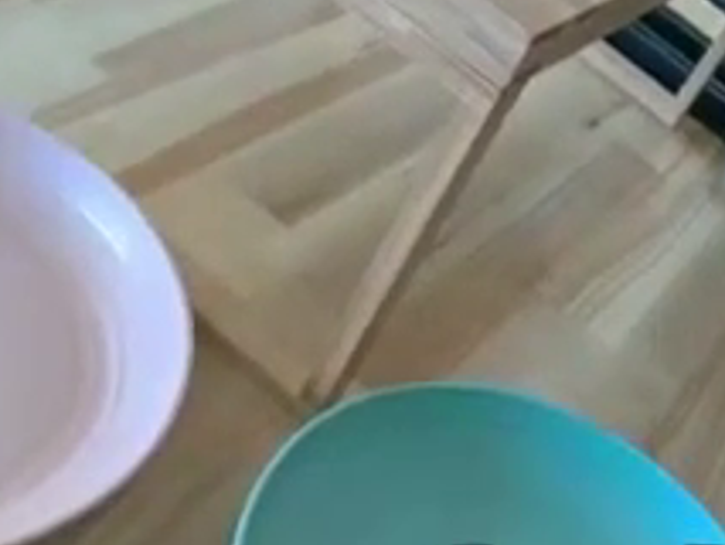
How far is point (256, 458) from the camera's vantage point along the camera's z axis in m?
0.375

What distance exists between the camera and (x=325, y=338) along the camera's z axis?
0.428 metres

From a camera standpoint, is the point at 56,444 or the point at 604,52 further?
the point at 604,52

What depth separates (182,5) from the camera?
55.7 cm

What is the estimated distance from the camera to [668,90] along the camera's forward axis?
699 millimetres

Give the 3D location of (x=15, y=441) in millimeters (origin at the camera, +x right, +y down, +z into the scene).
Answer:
(-104, 52, 346)

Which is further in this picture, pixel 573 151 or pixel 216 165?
pixel 573 151

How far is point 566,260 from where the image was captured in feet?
1.742

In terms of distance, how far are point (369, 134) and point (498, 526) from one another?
0.732 feet

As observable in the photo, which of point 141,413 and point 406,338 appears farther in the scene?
point 406,338

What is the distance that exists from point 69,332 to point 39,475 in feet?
0.199

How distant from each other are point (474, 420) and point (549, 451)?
3.2 centimetres

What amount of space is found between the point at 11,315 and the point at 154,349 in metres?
0.050

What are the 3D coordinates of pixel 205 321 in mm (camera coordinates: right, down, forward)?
(-55, 19, 406)

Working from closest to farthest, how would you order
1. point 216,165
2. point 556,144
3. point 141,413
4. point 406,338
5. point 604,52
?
1. point 141,413
2. point 406,338
3. point 216,165
4. point 556,144
5. point 604,52

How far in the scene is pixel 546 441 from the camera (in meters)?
0.397

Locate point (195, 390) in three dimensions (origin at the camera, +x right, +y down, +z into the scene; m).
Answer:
(-0.056, 0.041, 0.387)

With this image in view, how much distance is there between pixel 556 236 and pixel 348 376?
0.193 m

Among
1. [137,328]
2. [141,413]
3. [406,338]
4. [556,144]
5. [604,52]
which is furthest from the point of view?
[604,52]

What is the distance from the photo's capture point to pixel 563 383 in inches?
18.26

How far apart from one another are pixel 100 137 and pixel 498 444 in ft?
0.665

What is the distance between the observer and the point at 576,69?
0.679m

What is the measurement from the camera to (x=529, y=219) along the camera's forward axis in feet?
1.783
